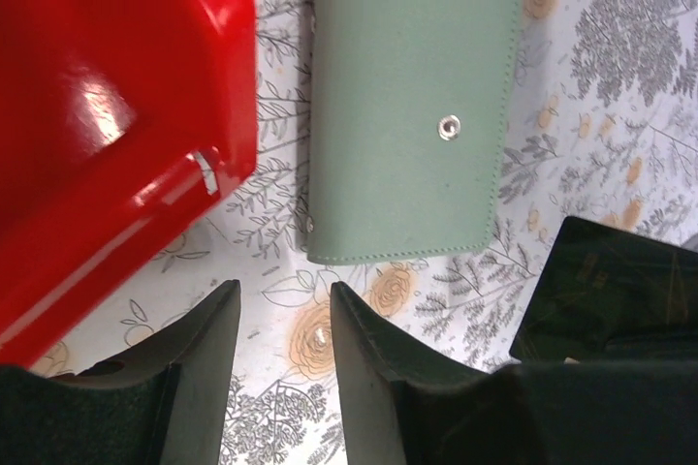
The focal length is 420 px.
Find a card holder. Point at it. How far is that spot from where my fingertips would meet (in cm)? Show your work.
Where the fingertips would meet: at (285, 289), depth ≈ 14.9 cm
Card holder: at (414, 57), depth ≈ 14.5 cm
Forward = object depth - fingertip depth = 14.5 - 14.9 = -0.4 cm
Right of the fingertips ≈ 4.5 cm
Down from the fingertips ≈ -8.1 cm
Straight-line distance = sqrt(forward^2 + right^2 + down^2) = sqrt((-0.4)^2 + 4.5^2 + (-8.1)^2) = 9.3 cm
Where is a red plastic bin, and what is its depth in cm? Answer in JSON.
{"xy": [62, 102], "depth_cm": 11.9}
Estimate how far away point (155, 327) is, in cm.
15.2
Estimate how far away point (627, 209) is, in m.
0.328
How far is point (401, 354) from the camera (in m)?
0.083
